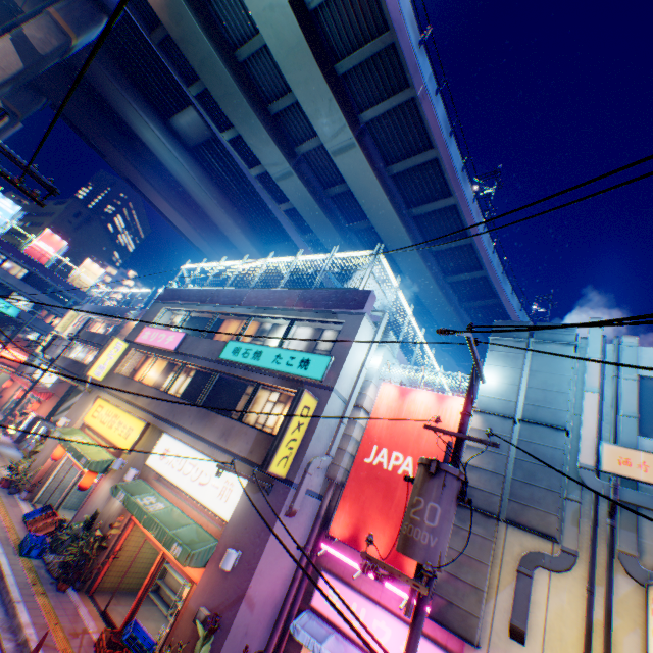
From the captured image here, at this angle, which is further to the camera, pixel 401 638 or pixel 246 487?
pixel 246 487

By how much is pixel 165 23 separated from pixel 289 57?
24.0 feet

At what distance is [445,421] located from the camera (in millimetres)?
9797

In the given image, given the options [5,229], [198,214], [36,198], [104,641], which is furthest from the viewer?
[5,229]

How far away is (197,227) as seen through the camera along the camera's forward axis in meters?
36.9

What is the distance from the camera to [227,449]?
36.6 feet

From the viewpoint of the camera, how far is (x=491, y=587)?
7.44m

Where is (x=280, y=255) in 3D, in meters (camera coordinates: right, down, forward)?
(-5.20, -7.94, 36.56)

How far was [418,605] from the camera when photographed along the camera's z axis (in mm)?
5785

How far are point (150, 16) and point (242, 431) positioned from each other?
80.1ft

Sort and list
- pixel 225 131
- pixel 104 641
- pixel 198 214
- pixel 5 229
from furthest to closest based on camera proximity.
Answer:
1. pixel 5 229
2. pixel 198 214
3. pixel 225 131
4. pixel 104 641

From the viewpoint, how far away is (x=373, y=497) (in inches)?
375

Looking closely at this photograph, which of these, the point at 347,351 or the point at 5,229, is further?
the point at 5,229

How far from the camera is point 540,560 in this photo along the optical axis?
721 centimetres

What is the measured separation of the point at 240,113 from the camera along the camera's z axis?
20234mm

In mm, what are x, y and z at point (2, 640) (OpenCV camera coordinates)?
(-7969, 7718, 8031)

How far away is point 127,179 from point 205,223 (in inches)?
388

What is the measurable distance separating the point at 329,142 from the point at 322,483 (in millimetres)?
18336

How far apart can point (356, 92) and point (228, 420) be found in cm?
1819

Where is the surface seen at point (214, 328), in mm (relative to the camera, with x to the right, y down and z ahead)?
(-5929, 81, 17328)

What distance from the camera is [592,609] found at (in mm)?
6559

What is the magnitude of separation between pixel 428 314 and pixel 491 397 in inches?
967

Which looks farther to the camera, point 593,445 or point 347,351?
point 347,351
